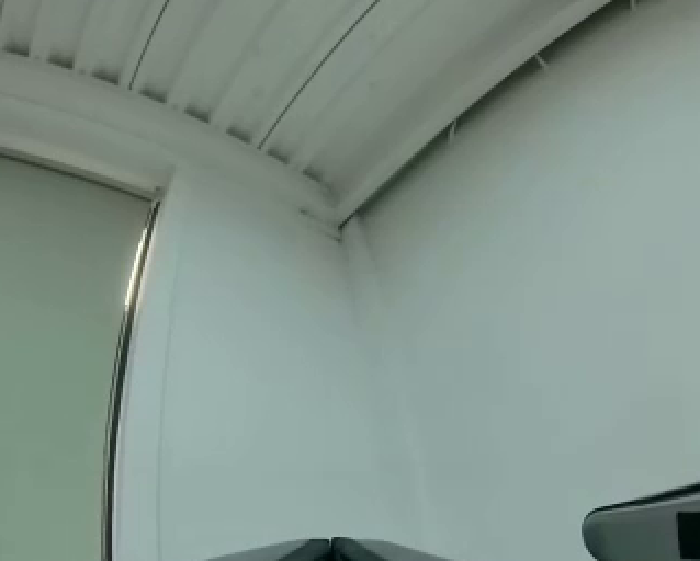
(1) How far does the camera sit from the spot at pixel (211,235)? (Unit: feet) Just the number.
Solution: 5.0
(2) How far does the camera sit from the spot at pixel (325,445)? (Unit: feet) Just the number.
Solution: 4.1
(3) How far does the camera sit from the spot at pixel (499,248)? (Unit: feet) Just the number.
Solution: 5.1
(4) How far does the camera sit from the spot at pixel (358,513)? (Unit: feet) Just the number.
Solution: 3.7
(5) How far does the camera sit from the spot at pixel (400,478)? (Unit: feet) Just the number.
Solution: 4.3
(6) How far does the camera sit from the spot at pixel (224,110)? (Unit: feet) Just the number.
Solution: 6.2
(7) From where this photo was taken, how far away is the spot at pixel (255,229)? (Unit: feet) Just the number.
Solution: 5.9
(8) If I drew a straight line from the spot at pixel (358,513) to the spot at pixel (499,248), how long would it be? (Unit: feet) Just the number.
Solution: 4.5
